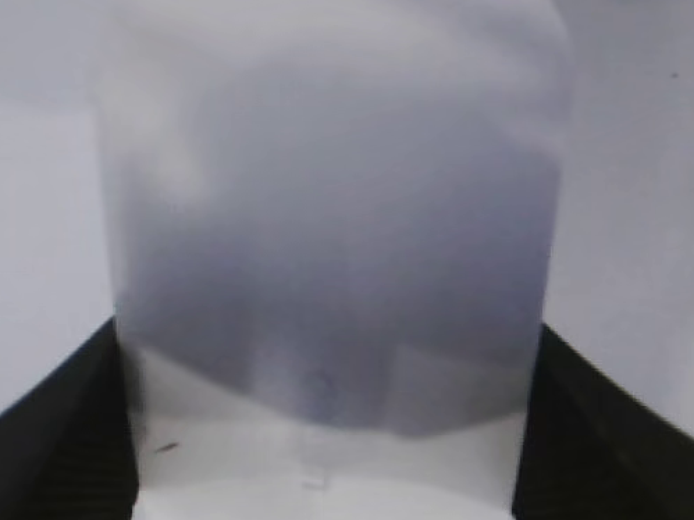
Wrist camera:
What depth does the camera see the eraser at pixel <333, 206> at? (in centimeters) 9cm
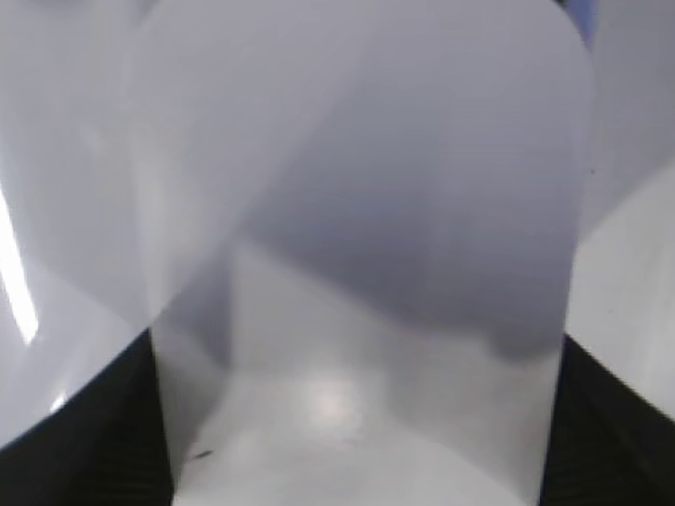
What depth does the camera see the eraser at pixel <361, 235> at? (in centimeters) 9cm
